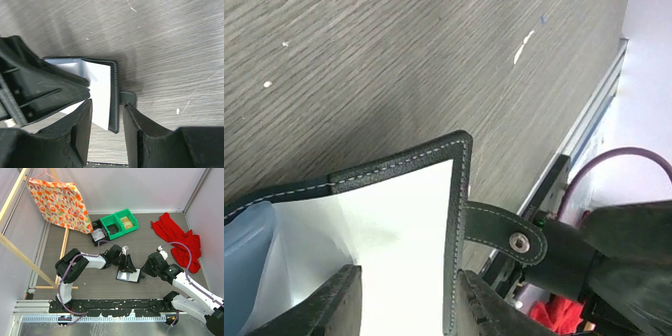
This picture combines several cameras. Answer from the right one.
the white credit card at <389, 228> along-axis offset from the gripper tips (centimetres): 1.4
